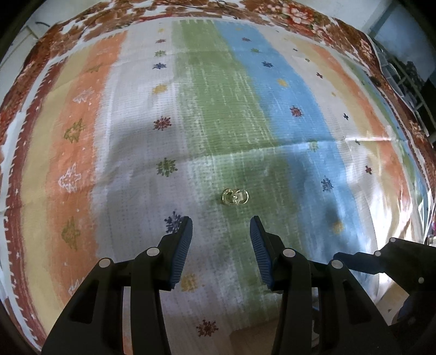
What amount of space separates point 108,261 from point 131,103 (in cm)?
19.4

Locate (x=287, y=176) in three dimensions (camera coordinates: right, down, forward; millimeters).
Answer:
(78, -5, 186)

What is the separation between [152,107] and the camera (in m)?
0.184

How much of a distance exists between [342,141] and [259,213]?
0.202 meters

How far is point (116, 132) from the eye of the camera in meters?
0.167

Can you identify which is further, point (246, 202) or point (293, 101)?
point (293, 101)

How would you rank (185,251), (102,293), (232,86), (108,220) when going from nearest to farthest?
(102,293) < (185,251) < (108,220) < (232,86)

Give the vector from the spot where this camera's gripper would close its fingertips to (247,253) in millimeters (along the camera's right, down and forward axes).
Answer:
(26, 38, 25)

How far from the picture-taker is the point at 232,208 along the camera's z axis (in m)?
0.166

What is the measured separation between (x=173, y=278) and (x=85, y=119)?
0.757 ft

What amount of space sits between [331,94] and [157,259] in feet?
1.284

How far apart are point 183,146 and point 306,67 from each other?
13.19 inches

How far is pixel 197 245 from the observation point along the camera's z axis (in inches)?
5.86

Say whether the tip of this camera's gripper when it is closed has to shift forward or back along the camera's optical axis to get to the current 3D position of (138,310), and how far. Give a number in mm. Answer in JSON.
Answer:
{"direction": "back", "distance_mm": 89}

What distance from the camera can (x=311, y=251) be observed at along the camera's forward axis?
0.164m

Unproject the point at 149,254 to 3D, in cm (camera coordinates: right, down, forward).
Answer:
(-3.6, 3.8, 7.3)

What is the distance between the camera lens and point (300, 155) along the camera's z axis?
0.197 metres

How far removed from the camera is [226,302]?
0.135 m

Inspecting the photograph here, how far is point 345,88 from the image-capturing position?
295mm

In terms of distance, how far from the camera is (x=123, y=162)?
0.521 ft

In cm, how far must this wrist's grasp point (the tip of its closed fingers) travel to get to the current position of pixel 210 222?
2.9

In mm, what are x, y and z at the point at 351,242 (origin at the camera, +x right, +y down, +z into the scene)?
(185, 87, 172)

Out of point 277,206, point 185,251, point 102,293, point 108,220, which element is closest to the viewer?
point 102,293

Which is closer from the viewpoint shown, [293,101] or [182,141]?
[182,141]

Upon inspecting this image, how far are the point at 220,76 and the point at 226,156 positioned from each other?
0.137m

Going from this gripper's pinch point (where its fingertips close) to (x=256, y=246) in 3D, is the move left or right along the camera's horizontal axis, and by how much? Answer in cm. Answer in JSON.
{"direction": "right", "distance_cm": 2.3}

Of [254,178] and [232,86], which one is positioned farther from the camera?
[232,86]
